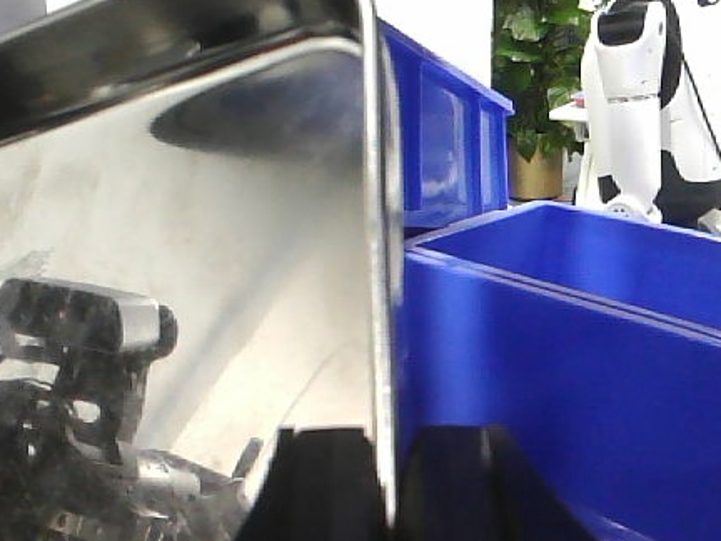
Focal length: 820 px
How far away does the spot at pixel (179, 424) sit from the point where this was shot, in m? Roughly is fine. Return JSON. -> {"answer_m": 0.20}
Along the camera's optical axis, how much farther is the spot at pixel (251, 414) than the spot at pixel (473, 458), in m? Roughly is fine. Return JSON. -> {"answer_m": 0.09}
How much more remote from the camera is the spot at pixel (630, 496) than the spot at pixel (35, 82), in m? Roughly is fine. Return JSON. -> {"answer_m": 0.41}
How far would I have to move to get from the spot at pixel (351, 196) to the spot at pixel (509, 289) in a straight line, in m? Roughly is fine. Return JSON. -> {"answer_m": 0.45}
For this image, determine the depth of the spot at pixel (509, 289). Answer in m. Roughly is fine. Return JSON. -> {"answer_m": 0.62}
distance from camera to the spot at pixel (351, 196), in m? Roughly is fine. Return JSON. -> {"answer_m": 0.19}
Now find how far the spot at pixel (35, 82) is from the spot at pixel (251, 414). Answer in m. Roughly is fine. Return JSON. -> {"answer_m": 0.10}
